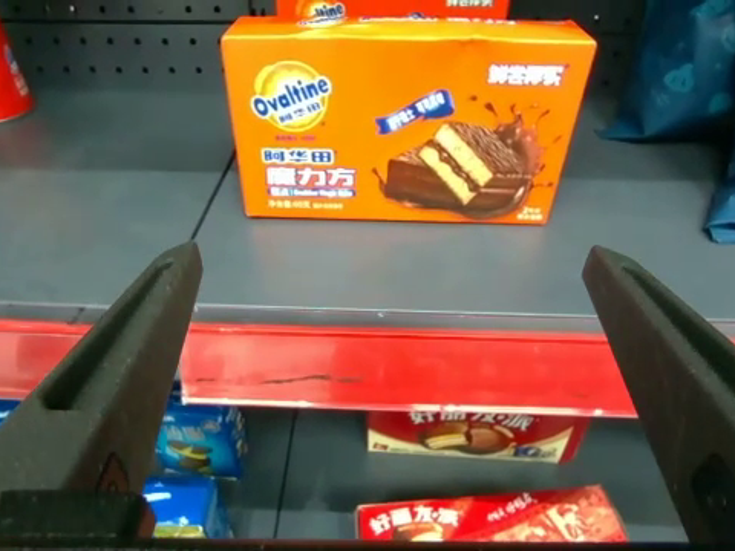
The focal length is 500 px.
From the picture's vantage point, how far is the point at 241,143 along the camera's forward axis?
278mm

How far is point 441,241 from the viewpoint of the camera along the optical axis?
0.936 feet

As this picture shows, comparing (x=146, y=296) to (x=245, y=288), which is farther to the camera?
(x=245, y=288)

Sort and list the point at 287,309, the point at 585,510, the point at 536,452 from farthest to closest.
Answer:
the point at 536,452 → the point at 585,510 → the point at 287,309

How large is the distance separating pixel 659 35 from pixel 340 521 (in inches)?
22.30

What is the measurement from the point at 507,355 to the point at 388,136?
133mm

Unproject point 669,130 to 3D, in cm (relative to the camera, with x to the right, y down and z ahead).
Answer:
(22.8, -10.9, 37.5)

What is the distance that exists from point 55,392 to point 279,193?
0.228 m

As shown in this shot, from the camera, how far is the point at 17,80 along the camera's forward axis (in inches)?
15.98

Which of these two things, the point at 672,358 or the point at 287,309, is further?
the point at 287,309

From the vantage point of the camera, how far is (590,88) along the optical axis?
19.01 inches

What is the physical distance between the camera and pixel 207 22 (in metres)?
0.442

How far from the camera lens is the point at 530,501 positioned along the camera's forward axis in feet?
1.606

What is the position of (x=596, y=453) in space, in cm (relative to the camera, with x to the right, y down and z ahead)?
(29.3, 22.9, 63.9)

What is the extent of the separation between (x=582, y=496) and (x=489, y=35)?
0.443 metres

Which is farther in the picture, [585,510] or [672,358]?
[585,510]

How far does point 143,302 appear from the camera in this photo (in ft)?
0.325

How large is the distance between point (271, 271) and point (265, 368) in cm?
5.1

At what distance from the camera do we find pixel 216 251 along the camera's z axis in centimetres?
27.2

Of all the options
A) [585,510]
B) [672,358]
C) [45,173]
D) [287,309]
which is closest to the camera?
[672,358]

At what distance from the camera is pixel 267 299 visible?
9.51 inches

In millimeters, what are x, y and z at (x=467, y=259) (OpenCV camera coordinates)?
(54, -9, 272)

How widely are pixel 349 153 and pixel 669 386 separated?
219 mm
